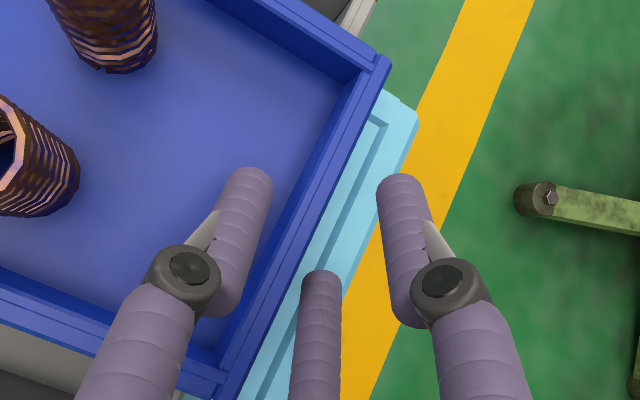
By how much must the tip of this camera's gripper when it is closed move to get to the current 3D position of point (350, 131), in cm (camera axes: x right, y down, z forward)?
(0.9, -3.5, 1.2)

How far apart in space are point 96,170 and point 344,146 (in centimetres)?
7.7

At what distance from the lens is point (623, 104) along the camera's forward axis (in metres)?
0.873

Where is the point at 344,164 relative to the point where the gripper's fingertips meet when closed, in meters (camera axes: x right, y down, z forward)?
(0.007, -0.025, 0.011)

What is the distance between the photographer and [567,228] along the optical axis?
2.659 ft

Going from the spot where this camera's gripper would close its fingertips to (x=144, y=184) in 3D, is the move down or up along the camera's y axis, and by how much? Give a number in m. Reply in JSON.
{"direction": "up", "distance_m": 0.018}

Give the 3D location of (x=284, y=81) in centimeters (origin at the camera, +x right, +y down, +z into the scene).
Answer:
(-1.2, -4.2, 15.5)

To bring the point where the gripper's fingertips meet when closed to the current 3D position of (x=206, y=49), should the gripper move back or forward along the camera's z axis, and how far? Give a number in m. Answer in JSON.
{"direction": "forward", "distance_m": 0.019}

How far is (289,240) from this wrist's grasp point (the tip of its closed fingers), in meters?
0.010

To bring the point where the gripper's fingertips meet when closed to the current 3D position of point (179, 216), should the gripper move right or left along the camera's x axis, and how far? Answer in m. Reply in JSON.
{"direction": "left", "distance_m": 0.046}

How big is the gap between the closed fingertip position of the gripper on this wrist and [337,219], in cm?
8.1

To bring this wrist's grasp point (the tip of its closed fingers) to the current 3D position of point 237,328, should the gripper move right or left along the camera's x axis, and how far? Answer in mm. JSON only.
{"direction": "left", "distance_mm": 24}

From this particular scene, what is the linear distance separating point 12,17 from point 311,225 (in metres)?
0.108

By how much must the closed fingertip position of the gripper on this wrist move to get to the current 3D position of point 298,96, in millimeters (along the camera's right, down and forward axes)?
(-8, -50, 27)

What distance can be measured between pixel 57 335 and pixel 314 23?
0.376 ft

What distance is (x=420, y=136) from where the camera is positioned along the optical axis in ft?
2.388

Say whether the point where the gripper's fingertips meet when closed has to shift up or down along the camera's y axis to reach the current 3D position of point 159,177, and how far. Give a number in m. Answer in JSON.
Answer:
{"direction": "up", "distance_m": 0.021}

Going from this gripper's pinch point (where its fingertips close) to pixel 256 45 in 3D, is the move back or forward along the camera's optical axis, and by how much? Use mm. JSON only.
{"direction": "forward", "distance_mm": 24}

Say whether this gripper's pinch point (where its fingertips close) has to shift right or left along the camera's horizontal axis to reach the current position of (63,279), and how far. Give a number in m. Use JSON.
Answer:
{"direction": "left", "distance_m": 0.076}

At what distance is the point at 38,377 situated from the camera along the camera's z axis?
0.162 meters
